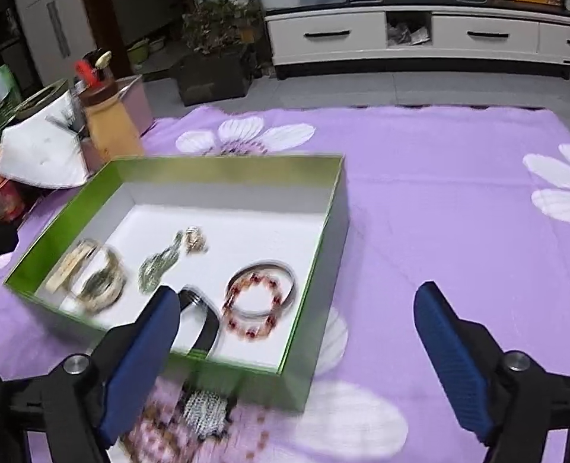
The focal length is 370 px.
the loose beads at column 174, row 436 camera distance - 0.22 m
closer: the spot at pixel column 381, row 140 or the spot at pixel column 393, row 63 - the spot at pixel column 381, row 140
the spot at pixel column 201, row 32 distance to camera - 1.80 m
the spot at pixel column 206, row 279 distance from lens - 0.34 m
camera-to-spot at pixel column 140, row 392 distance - 0.09 m
